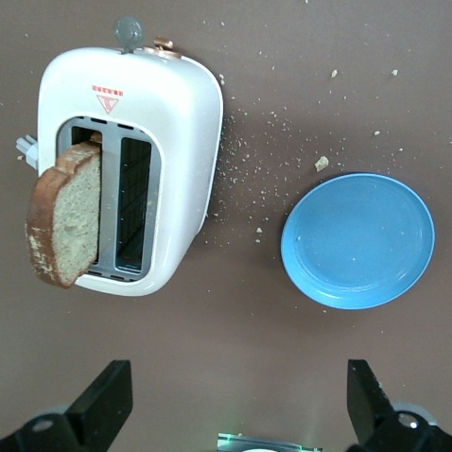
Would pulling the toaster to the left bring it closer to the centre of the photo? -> no
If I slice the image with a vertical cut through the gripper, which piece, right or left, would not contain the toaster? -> right
